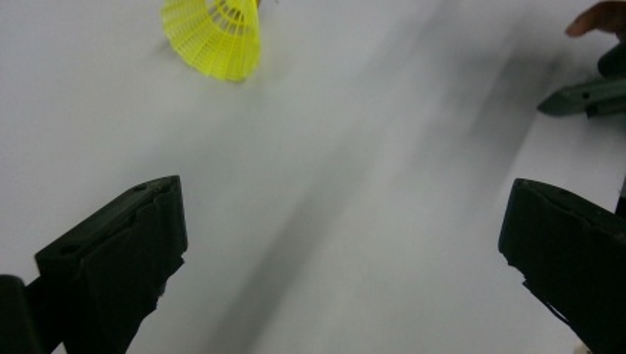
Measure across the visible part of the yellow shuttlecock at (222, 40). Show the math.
Real size: about 5.9 cm
Edge pixels: (170, 40), (259, 40)
Apparent size = 259 - 170 = 89 px
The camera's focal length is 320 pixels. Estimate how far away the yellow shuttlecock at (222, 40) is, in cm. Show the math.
Depth = focal length * real size / apparent size = 320 * 5.9 / 89 = 21.2 cm
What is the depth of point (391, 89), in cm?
24.5
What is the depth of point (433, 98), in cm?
24.7
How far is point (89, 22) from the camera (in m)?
0.23
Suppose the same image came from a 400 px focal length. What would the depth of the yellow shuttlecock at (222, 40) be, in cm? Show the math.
Depth = focal length * real size / apparent size = 400 * 5.9 / 89 = 26.5 cm
